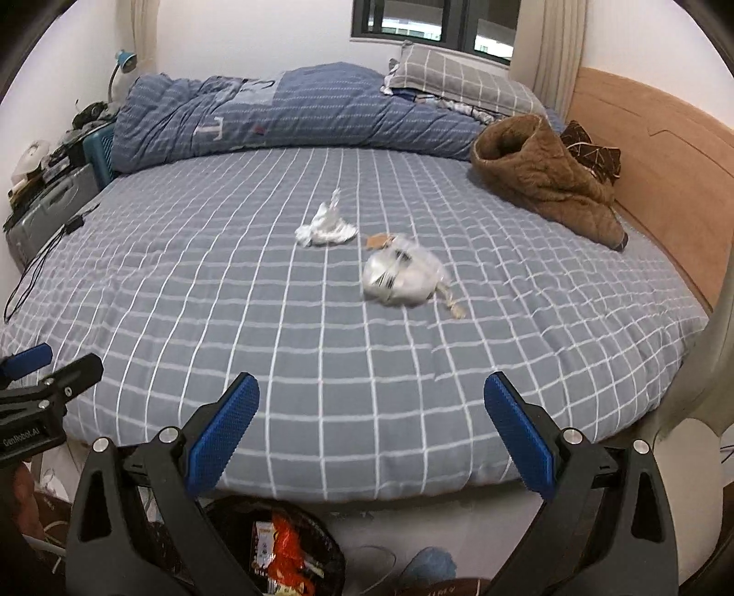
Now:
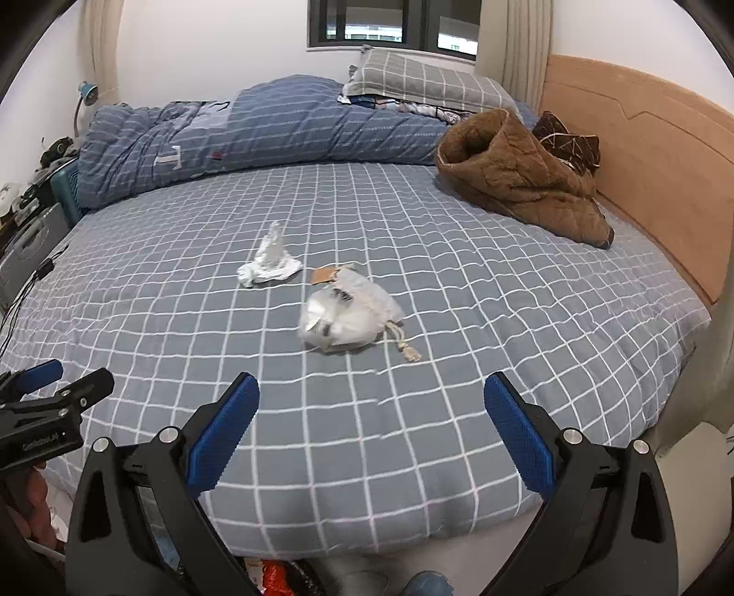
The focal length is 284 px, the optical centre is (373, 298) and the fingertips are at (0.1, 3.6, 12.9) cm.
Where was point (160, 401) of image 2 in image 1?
[217, 340]
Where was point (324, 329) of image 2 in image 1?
[388, 281]
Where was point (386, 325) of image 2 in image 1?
[437, 286]
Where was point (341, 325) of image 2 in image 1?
[401, 280]
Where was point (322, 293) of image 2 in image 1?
[383, 253]
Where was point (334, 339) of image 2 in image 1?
[395, 292]
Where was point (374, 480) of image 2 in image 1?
[429, 416]
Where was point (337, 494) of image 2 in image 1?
[397, 427]
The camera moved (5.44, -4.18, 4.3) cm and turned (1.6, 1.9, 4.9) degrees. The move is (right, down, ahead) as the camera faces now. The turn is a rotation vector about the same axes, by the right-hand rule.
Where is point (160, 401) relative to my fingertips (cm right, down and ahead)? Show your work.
Same point in image 1: (217, 340)
Lens distortion: too large to triangulate
Depth by eye: about 23.1 cm
Right of the camera: about -23.5 cm
Down from the camera: about 11.4 cm
Offset = (right, down, depth) - fingertips = (-23.5, 11.4, 23.1) - (0.1, 3.6, 12.9) = (-23.6, 7.8, 10.2) cm
Between the fingers? no
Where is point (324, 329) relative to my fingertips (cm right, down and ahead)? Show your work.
Same point in image 1: (388, 281)
Lens distortion: small
With the camera's turn undone = (388, 281) rotated by (-1.6, -1.9, -4.9) degrees = (377, 288)
Parallax in x = 377 - 324 = 53 px
Pixels from centre = 377 - 373 = 4 px
Depth = (focal length * move right - pixels from centre * move ahead) / parallax = (284 * 5.44 - 4 * 4.3) / 53 = (1544.96 - 17.2) / 53 = 1527.76 / 53 = 28.8 cm
Right of the camera = (x - centre x) * depth / focal length = (324 - 373) * 28.8 / 284 = -5.0 cm
Down from the camera = (y - centre y) * depth / focal length = (329 - 298) * 28.8 / 284 = 3.1 cm
Offset = (right, down, depth) - fingertips = (-5.0, 3.1, 28.8) - (0.1, 3.6, 12.9) = (-5.1, -0.5, 15.9) cm
Between the fingers? no
